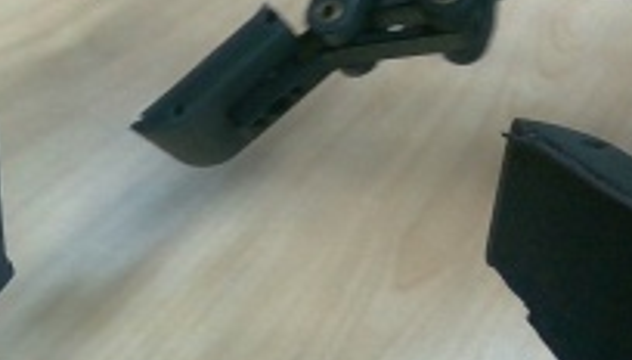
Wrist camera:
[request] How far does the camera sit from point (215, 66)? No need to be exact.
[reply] Looks like 14 centimetres.
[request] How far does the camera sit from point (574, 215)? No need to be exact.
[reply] Looks like 9 centimetres.
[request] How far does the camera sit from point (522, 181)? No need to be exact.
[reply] Looks like 10 centimetres.
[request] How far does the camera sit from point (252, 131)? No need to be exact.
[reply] Looks like 15 centimetres.
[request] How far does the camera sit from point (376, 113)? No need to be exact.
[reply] Looks like 33 centimetres.
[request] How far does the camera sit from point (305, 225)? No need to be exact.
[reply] Looks like 28 centimetres.
